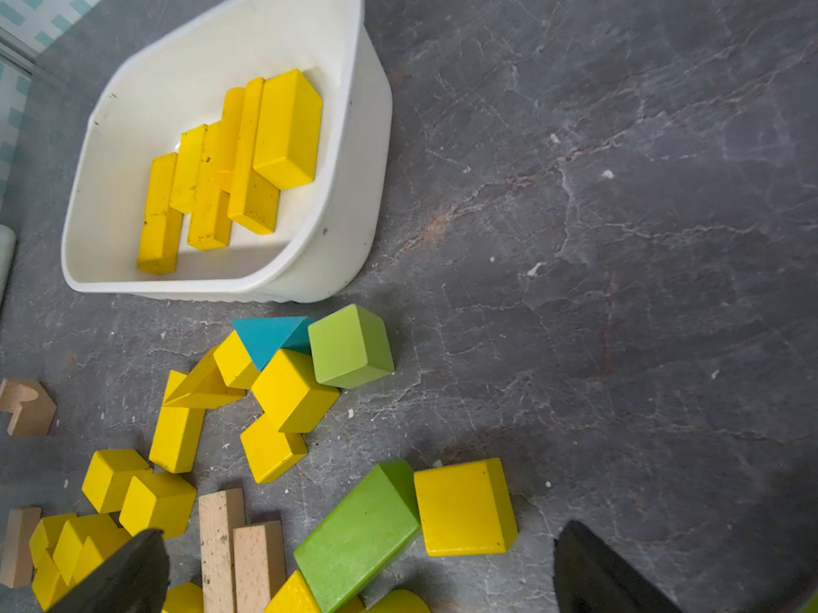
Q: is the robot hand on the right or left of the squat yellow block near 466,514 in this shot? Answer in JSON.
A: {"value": "left"}
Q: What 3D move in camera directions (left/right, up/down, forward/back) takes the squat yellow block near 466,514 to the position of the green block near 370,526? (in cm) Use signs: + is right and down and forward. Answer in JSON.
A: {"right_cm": -3.5, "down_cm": 1.3, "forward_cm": 1.9}
